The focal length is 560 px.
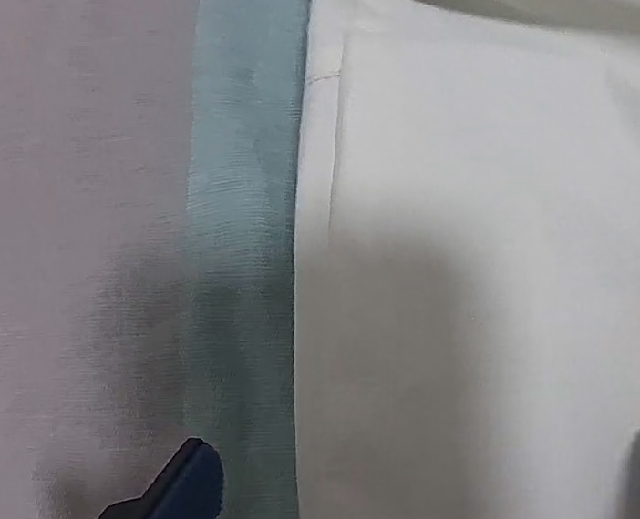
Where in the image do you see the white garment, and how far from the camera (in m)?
[622, 208], 0.145 m

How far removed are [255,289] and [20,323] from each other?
76mm

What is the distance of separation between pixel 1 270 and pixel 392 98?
0.133 metres

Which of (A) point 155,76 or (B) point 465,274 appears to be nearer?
(B) point 465,274

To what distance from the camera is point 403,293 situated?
0.476 feet

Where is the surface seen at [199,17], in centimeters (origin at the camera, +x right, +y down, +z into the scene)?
(-4.6, -8.6, 18.5)

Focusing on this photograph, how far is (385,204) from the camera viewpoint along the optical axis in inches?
5.98

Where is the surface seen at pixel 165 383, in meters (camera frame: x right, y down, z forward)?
(-0.044, 0.033, 0.148)

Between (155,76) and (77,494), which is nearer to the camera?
(77,494)

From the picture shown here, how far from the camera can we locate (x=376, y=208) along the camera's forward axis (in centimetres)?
15.2

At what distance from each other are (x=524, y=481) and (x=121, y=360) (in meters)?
0.114

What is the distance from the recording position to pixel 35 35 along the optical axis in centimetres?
18.5

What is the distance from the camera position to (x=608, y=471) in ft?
0.413

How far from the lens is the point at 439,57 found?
161mm

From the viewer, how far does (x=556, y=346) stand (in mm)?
137

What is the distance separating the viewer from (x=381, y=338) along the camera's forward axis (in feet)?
0.469

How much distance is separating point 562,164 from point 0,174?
18.1 centimetres
